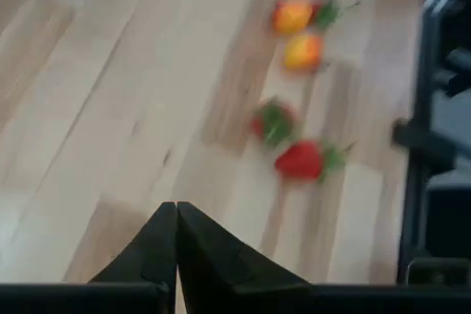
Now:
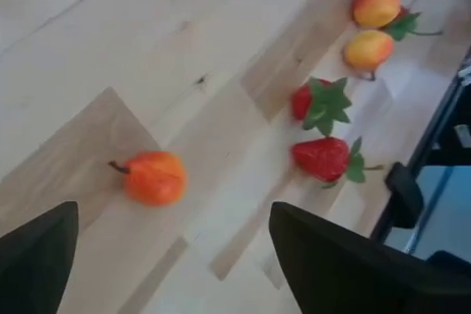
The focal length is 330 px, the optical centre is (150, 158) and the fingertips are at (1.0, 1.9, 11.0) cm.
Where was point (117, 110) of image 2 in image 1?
[112, 213]
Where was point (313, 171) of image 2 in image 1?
[301, 174]
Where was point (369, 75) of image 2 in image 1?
[319, 66]
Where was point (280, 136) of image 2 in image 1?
[258, 160]
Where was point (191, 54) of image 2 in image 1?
[150, 142]
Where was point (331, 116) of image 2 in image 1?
[287, 127]
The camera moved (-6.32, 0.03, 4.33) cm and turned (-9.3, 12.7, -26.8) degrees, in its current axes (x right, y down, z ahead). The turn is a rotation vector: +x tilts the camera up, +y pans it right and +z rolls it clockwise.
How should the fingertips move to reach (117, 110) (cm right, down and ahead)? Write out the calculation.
Same point in image 1: (112, 213)
Lens distortion: small
Without the rotation = (112, 213) rotated by (9.3, -12.7, 26.8) degrees = (28, 121)
Disparity in x = 28 − 117 = -89 px
Pixels from centre = 28 − 150 = -122 px
Depth = (focal length × move right − pixels from centre × move ahead) ÷ disparity = (330 × (-6.32) − (-122) × 4.33) ÷ (-89) = (-2085.6 − (-528.26)) ÷ (-89) = -1557.34 ÷ (-89) = 17.5 cm
Right of the camera = (x − centre x) × depth ÷ focal length = (117 − 150) × 17.5 ÷ 330 = -1.8 cm
Down from the camera = (y − centre y) × depth ÷ focal length = (110 − 158) × 17.5 ÷ 330 = -2.5 cm
Offset = (right, down, depth) − fingertips = (-1.8, -2.5, 17.5) − (1.0, 1.9, 11.0) = (-2.8, -4.4, 6.5) cm
Between the fingers? no
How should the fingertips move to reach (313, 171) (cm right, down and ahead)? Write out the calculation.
Same point in image 1: (301, 174)
Lens distortion: small
Without the rotation = (301, 174) rotated by (9.3, -12.7, 26.8) degrees = (211, 168)
Disparity in x = 211 − 313 = -102 px
Pixels from centre = 211 − 150 = 61 px
Depth = (focal length × move right − pixels from centre × move ahead) ÷ disparity = (330 × (-6.32) − 61 × 4.33) ÷ (-102) = (-2085.6 − 264.13) ÷ (-102) = -2349.73 ÷ (-102) = 23.0 cm
Right of the camera = (x − centre x) × depth ÷ focal length = (313 − 150) × 23.0 ÷ 330 = 11.4 cm
Down from the camera = (y − centre y) × depth ÷ focal length = (171 − 158) × 23.0 ÷ 330 = 0.9 cm
Offset = (right, down, depth) − fingertips = (11.4, 0.9, 23.0) − (1.0, 1.9, 11.0) = (10.4, -1.0, 12.0) cm
Between the fingers? no
